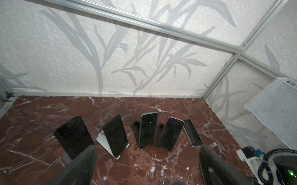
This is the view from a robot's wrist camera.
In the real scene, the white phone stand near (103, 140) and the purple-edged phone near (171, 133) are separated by 27.8 cm, point to point.
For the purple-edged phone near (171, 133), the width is 7.4 cm.
